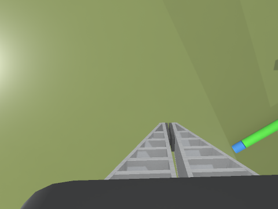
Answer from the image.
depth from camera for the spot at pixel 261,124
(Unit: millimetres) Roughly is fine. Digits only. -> 241
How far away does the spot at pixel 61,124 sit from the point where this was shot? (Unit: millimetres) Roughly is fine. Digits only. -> 255
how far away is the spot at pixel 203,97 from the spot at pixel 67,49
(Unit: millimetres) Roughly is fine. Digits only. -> 158
